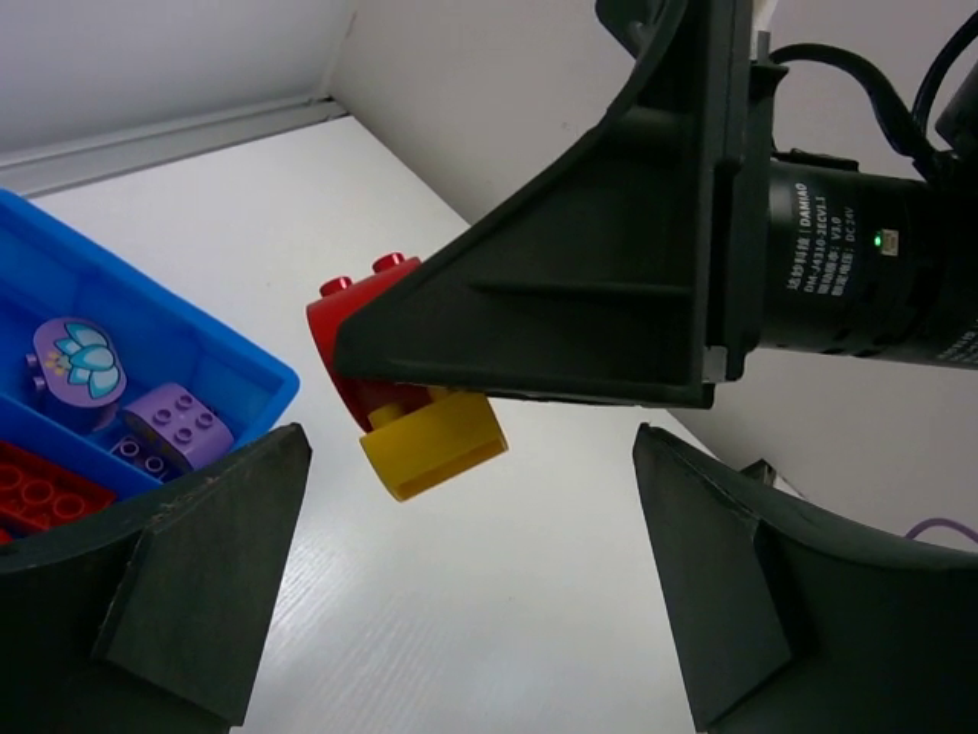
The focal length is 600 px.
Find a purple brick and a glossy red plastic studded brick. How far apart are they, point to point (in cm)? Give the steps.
Purple brick: at (171, 421), depth ≈ 34.3 cm
Glossy red plastic studded brick: at (42, 497), depth ≈ 31.1 cm
Gap in the image plane ≈ 6.3 cm
Depth gap = 34.3 - 31.1 = 3.2 cm
Total distance = sqrt(gap in the image plane^2 + depth gap^2) = sqrt(6.3^2 + 3.2^2) = 7.1 cm
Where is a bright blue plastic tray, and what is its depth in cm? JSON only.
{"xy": [55, 274], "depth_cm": 34.6}
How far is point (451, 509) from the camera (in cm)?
47.2
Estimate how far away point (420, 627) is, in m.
0.403
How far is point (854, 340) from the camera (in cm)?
17.5
